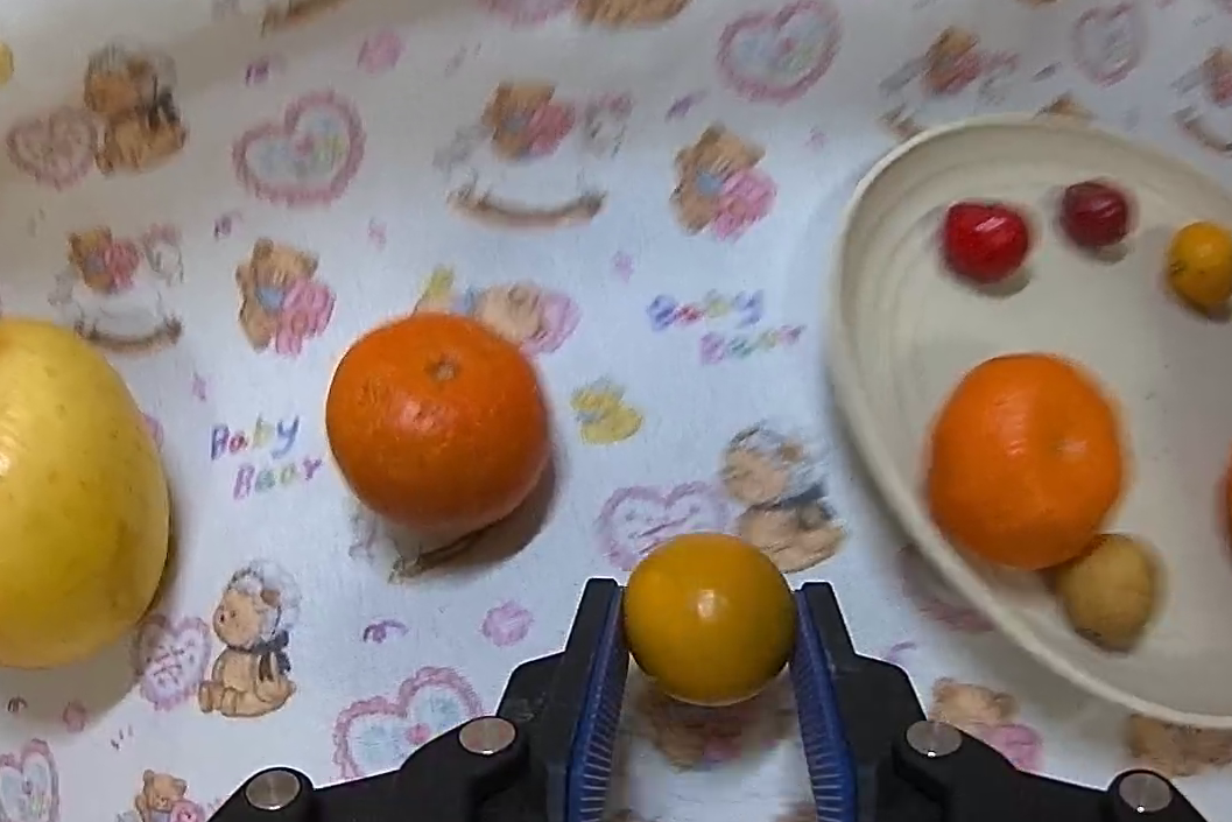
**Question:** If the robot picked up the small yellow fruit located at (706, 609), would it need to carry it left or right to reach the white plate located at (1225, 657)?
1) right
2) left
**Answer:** 1

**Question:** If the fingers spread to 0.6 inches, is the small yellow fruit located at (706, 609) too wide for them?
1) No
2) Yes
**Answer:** 2

